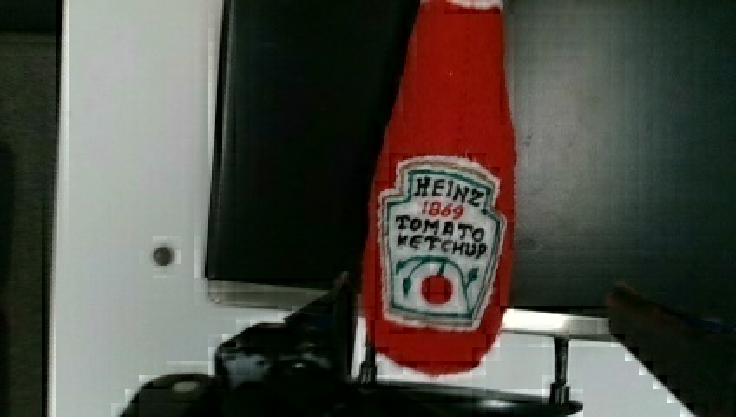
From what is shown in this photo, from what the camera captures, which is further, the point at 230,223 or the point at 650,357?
the point at 230,223

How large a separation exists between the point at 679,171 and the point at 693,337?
0.603 ft

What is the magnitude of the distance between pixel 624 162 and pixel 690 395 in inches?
6.97

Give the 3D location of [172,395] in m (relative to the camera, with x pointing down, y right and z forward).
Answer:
(0.033, -0.035, 0.093)

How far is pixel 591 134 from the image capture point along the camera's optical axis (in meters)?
0.28

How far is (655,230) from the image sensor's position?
0.28m

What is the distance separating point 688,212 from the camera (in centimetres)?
28.3

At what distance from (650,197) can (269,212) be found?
0.20m

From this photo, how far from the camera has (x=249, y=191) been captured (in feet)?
0.91

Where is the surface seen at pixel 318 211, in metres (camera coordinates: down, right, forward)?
(0.004, -0.029, 0.274)

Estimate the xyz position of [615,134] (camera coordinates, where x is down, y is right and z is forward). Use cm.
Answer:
(-3.7, 12.7, 28.3)

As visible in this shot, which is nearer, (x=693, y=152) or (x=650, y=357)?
(x=650, y=357)

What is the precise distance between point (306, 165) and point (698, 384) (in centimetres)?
19.6

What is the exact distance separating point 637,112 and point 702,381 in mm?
193

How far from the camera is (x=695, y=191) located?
0.930 ft

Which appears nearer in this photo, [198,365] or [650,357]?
[650,357]

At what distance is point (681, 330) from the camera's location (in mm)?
134

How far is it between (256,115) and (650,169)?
0.683 feet

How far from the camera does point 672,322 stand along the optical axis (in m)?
0.14

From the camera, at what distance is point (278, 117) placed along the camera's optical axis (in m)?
0.28

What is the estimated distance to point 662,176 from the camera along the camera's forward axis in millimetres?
283
